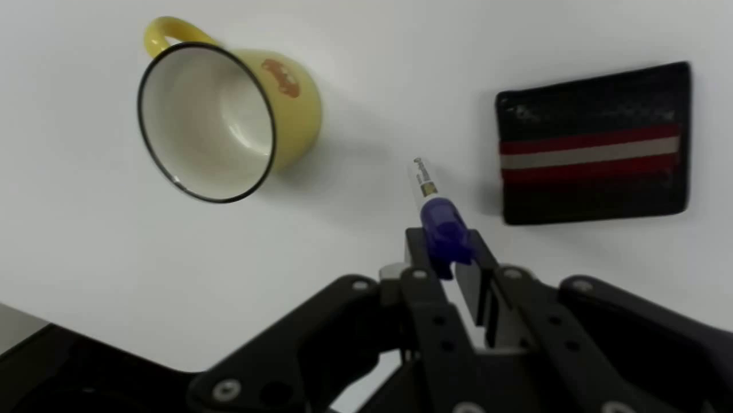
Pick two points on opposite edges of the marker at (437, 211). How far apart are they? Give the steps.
Real size ~ 1.5 cm
Opposite edges: (419, 217), (455, 207)
Size in pixels = sqrt((455 - 419)**2 + (217 - 207)**2) = 37 px
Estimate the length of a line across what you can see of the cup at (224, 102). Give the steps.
Real size ~ 9.3 cm
Opposite edges: (192, 195), (243, 49)
Size in pixels = sqrt((243 - 192)**2 + (195 - 49)**2) = 155 px
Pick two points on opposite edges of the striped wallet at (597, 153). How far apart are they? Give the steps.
Real size ~ 8.5 cm
Opposite edges: (592, 79), (602, 218)
Size in pixels = sqrt((602 - 592)**2 + (218 - 79)**2) = 139 px
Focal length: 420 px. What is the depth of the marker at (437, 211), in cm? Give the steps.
Depth = focal length * real size / size in pixels = 420 * 1.5 / 37 = 17.0 cm
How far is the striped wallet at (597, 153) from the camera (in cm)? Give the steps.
Depth = focal length * real size / size in pixels = 420 * 8.5 / 139 = 25.7 cm
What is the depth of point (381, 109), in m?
0.31
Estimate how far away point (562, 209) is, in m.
0.27
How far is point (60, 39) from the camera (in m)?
0.36
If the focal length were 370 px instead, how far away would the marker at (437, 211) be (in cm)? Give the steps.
Depth = focal length * real size / size in pixels = 370 * 1.5 / 37 = 15.0 cm
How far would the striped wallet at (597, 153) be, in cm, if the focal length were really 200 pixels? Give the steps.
Depth = focal length * real size / size in pixels = 200 * 8.5 / 139 = 12.2 cm
